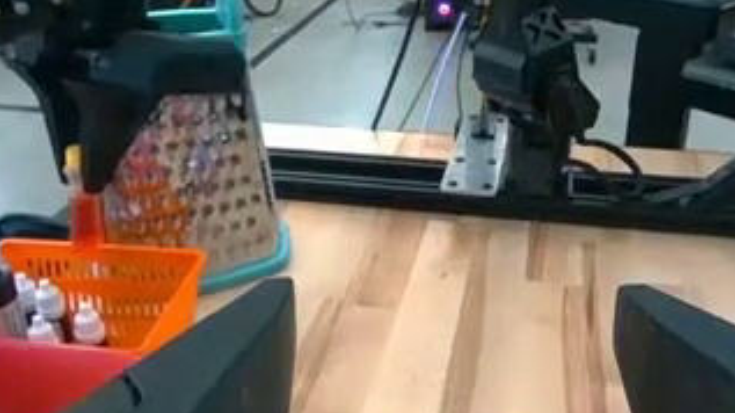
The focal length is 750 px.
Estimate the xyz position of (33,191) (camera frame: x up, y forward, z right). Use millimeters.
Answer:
(54, 2620, -1151)

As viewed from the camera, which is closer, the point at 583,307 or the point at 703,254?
the point at 583,307

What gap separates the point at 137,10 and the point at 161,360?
371 mm

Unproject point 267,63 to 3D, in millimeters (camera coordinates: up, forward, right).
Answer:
(707, 3711, -490)

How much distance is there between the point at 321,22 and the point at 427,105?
4.767 ft

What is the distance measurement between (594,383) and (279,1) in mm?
4298

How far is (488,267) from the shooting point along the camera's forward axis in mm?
592

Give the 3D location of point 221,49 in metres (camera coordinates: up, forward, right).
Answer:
(0.081, 0.389, -0.075)

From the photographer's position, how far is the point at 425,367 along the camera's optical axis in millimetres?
490

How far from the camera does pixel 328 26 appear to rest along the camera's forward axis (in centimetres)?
429.4

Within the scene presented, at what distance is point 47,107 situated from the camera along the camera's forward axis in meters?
0.438

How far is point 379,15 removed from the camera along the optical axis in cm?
444.1

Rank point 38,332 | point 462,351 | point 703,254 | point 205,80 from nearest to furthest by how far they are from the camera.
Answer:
point 205,80 → point 38,332 → point 462,351 → point 703,254

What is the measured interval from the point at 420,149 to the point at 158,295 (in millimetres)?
340

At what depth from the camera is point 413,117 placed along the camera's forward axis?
3056 mm

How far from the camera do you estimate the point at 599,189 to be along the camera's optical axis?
26.41 inches

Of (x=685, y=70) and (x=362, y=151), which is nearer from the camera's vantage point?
(x=362, y=151)

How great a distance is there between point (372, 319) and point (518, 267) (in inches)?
5.14

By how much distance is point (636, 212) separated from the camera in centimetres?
63.6

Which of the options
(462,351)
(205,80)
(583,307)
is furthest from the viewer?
(583,307)

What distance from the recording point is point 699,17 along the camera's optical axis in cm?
82.2

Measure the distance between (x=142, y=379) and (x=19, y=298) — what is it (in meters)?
0.468

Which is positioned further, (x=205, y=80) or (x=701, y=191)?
(x=701, y=191)
